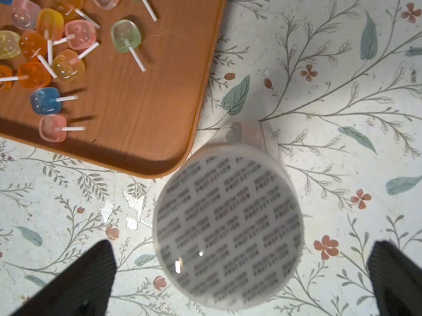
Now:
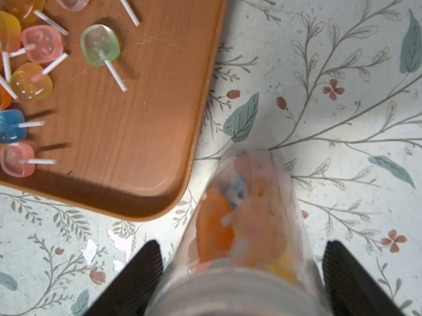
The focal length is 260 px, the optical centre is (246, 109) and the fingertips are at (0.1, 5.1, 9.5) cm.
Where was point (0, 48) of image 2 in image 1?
[47, 36]
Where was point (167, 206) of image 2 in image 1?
[174, 166]
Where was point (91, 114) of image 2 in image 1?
[115, 92]
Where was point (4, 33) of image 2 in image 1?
[51, 25]
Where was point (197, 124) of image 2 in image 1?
[200, 100]
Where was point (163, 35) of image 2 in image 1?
[174, 29]
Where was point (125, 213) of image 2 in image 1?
[140, 172]
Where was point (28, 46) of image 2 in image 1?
[69, 36]
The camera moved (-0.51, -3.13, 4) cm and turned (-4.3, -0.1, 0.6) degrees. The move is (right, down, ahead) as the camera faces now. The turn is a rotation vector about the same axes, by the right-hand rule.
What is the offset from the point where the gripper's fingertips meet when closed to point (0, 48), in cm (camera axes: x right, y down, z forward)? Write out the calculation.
Match in image 1: (47, 36)
Lens distortion: small
With the camera's turn undone = (47, 36) rotated by (4.3, 0.1, -0.6) degrees = (42, 17)
Shift in x = 42 - 0 = 42 px
Pixels from centre = 42 - 246 = -204 px
Depth = (focal length × move right - pixels from centre × move ahead) / shift = (260 × (-0.51) - (-204) × 4) / 42 = (-132.6 - (-816)) / 42 = 683.4 / 42 = 16.3 cm
Right of the camera ≈ -15.4 cm
Down from the camera ≈ -3.6 cm
Offset = (right, down, depth) - fingertips = (-15.4, -3.6, 16.3) - (0.1, 5.1, 9.5) = (-15.5, -8.7, 6.8) cm
Between the fingers? no
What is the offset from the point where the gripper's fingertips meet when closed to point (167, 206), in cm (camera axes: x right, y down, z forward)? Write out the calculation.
Match in image 1: (174, 166)
Lens distortion: small
With the camera's turn undone = (174, 166) rotated by (4.3, 0.1, -0.6) degrees = (176, 147)
Shift in y = 147 - 206 = -59 px
Pixels from centre = 147 - 109 = 38 px
Depth = (focal length × move down - pixels from centre × move ahead) / shift = (260 × (-3.13) - 38 × 4) / (-59) = (-813.8 - 152) / (-59) = -965.8 / (-59) = 16.4 cm
Right of the camera ≈ -5.0 cm
Down from the camera ≈ 5.7 cm
Offset = (right, down, depth) - fingertips = (-5.0, 5.7, 16.4) - (0.1, 5.1, 9.5) = (-5.1, 0.6, 6.9) cm
Between the fingers? no
